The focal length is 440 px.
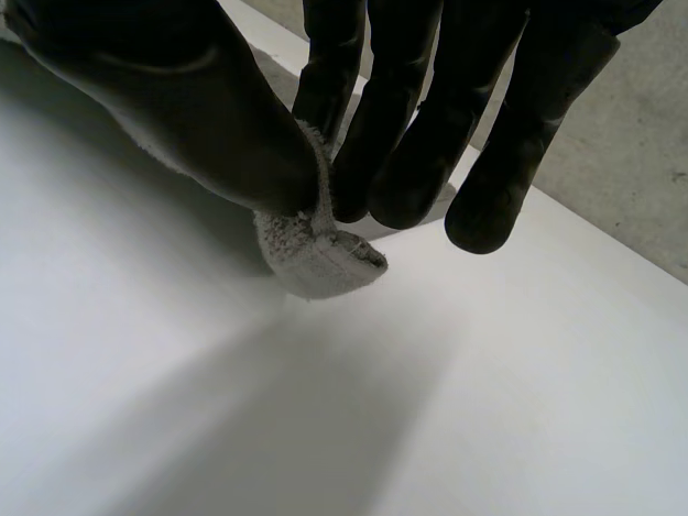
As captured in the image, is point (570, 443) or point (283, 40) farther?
point (283, 40)

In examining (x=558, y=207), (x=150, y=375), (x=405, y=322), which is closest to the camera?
(x=150, y=375)

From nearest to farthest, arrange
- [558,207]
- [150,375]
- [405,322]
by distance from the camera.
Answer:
[150,375], [405,322], [558,207]

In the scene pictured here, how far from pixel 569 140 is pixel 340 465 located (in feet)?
1.792

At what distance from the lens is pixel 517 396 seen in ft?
1.038

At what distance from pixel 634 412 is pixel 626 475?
0.069 metres

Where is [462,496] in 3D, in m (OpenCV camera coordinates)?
(0.068, 0.137, 0.248)

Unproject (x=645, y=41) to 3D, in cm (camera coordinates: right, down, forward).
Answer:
(36.2, -26.0, 51.5)

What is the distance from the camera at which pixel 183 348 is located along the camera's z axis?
0.250 metres

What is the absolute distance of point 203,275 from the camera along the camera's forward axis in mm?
291

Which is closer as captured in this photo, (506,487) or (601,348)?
(506,487)

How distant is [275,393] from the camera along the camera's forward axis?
0.251 m

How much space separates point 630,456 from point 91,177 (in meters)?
0.444

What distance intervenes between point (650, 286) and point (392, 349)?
40.2 cm

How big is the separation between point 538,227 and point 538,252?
62mm

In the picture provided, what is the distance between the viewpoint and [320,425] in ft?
0.813

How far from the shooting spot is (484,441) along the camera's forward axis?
0.280 metres

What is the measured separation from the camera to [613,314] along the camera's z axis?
444 mm

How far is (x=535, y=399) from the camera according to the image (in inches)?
12.64

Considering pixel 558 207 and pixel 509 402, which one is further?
pixel 558 207

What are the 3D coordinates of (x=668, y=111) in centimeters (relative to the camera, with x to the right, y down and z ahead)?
(39.7, -17.9, 52.5)

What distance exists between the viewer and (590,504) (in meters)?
0.274

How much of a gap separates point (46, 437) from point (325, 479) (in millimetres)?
135
